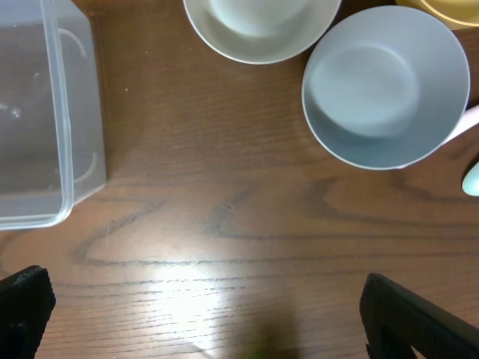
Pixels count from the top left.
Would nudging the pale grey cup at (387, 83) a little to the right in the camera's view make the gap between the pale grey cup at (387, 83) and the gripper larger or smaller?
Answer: larger
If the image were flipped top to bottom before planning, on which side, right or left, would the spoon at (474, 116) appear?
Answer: right
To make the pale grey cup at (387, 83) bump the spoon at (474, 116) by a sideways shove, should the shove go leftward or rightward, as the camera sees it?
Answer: rightward
